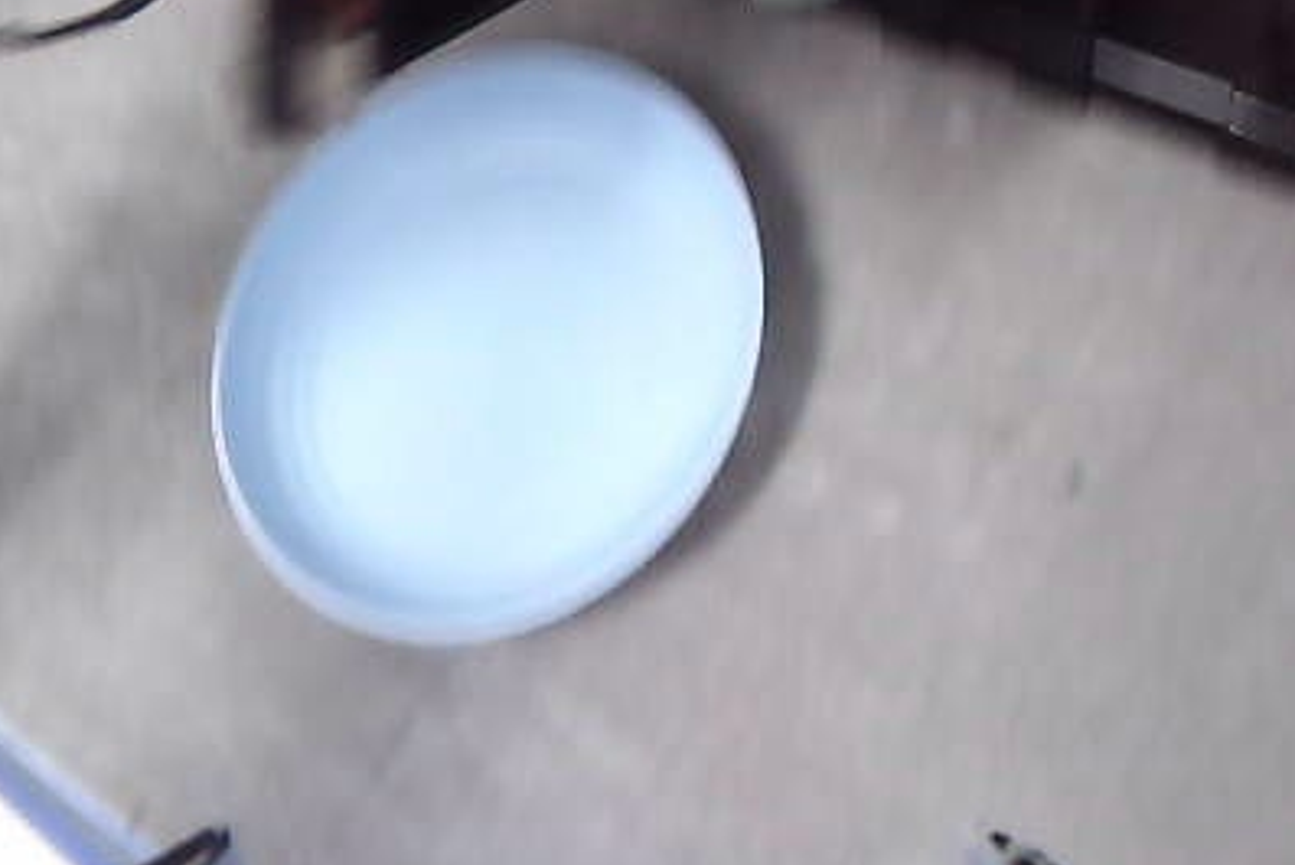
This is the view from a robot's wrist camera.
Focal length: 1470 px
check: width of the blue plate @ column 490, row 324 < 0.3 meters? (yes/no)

Yes.

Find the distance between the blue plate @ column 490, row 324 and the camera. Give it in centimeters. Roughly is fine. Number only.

51

